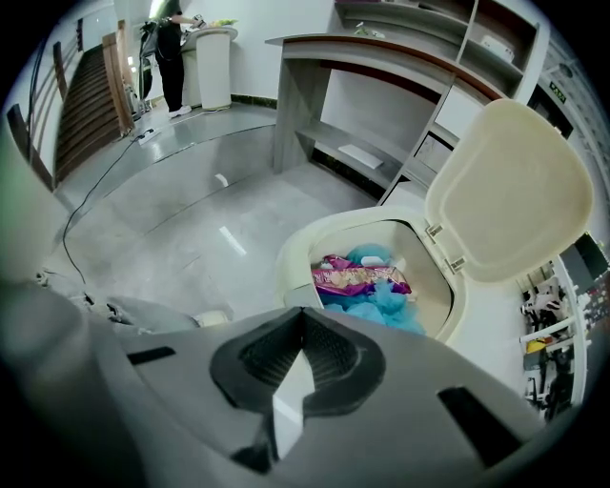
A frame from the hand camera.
In three-dimensional space, how far apart are point column 232, row 169 and point column 376, row 279? [inches] -> about 31.9 inches
please estimate depth for point column 270, row 142
[inches] -> about 29.0 inches
Work out how far point column 376, row 279 is from the camera's viewpoint. [inches] -> about 9.0 inches
How far off is point column 232, row 169 from whoever took this picture? [inches] -> about 26.8 inches
